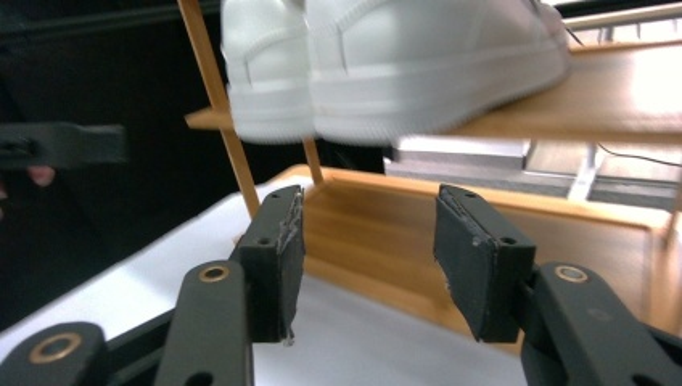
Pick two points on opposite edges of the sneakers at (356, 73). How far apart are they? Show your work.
True size ≈ 25.0 cm
Endpoints: (229, 73), (565, 73)
Size in pixels = 565 - 229 = 336 px
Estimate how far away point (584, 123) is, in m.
0.183
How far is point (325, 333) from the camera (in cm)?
32.9
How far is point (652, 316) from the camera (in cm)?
27.2
